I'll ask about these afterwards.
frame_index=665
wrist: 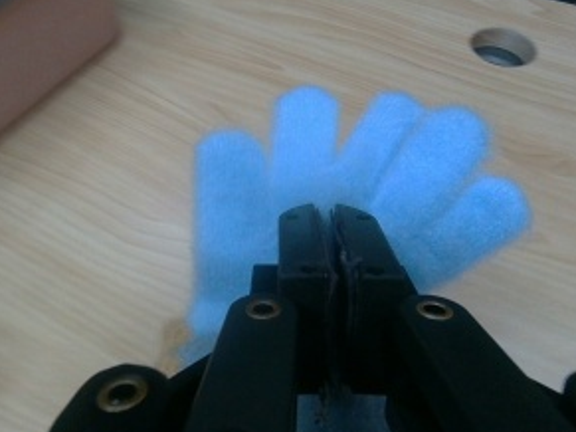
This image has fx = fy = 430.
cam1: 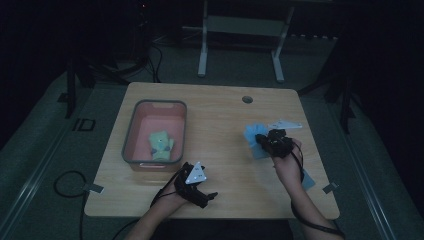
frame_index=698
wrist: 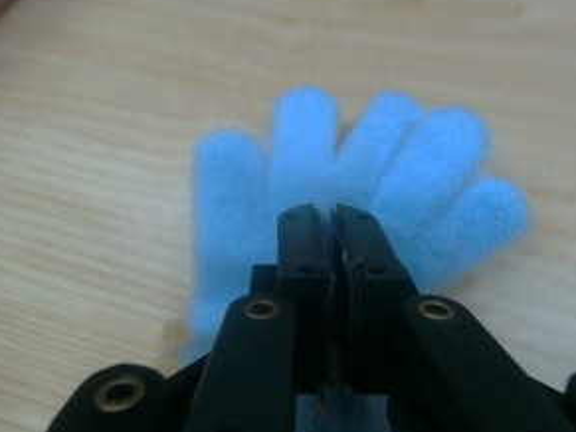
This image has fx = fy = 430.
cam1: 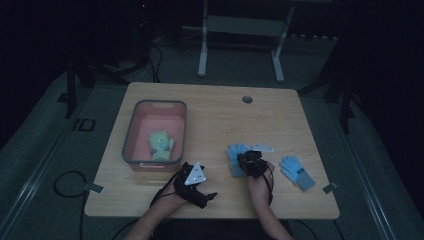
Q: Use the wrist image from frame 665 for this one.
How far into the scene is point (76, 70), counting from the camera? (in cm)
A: About 31.9 cm from the camera.
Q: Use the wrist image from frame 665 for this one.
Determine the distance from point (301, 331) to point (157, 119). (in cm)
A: Around 25.3 cm, point to point.
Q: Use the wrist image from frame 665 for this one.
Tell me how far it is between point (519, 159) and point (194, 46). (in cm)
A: About 25.1 cm.
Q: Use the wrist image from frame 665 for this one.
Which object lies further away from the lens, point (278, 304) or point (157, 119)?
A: The more distant is point (157, 119).
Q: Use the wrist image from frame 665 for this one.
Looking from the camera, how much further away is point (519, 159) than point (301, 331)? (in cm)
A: My estimate is 19.7 cm.
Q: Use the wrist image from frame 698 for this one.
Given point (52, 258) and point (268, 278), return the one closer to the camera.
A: It looks like point (268, 278) is nearer.
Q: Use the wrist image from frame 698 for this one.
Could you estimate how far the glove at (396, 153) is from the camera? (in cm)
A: Looks like 14.5 cm.
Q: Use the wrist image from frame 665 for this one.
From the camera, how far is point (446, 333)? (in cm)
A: Somewhere near 6.6 cm.
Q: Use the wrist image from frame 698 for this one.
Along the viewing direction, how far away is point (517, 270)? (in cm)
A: About 12.5 cm from the camera.
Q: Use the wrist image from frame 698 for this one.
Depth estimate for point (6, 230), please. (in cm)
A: It's roughly 15.0 cm from the lens.
